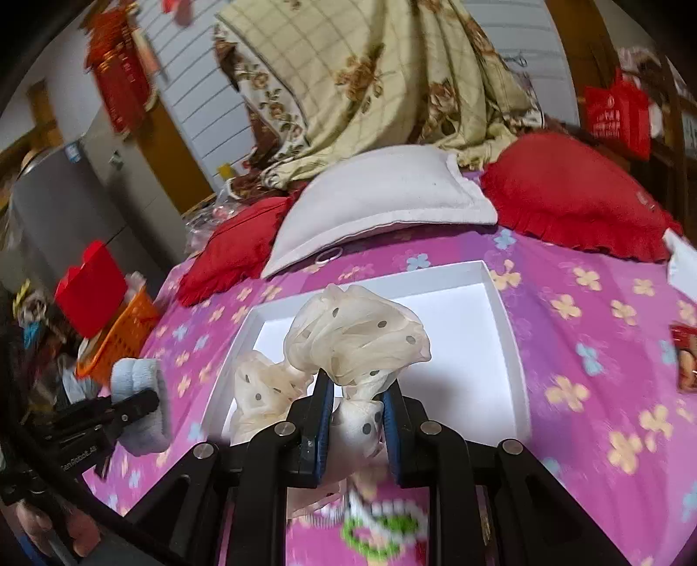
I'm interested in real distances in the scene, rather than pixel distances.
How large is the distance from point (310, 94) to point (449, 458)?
1.062m

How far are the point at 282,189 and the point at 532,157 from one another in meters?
0.751

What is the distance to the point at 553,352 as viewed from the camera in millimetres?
202

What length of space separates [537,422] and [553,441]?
24 mm

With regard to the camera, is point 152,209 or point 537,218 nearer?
point 537,218

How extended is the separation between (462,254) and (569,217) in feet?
0.598

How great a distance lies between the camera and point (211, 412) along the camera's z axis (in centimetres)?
28.6

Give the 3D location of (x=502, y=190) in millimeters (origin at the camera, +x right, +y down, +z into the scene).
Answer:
(256, -203, 372)

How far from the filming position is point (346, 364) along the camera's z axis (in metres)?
0.115

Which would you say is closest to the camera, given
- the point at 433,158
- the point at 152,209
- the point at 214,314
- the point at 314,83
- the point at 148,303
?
the point at 433,158

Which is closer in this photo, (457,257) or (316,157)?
(457,257)

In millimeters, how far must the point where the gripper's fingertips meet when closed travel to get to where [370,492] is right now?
134

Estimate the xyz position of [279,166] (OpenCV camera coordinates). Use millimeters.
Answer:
(-253, -506, 834)

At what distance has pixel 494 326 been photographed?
0.255 meters

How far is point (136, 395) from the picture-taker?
15.1cm

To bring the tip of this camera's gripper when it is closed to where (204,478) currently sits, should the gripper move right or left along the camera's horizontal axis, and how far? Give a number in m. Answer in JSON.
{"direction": "left", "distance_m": 0.039}

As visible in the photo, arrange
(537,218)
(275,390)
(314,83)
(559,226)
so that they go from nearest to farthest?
1. (275,390)
2. (559,226)
3. (537,218)
4. (314,83)

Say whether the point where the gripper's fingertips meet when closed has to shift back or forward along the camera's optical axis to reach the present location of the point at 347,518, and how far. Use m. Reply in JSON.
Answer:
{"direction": "forward", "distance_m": 0.041}

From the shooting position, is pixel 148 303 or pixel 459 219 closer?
pixel 459 219

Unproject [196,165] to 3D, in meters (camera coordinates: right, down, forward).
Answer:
(-0.789, -0.735, 1.062)

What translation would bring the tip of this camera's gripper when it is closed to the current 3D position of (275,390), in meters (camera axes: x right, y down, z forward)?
(-0.042, 0.007, 0.007)

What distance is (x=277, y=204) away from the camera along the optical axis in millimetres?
576

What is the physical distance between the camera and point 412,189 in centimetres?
37.9

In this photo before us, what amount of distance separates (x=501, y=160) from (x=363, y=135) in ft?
1.582

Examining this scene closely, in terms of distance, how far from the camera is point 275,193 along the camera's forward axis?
838 millimetres

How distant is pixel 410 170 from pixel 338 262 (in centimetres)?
20.4

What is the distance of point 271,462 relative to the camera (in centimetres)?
6.2
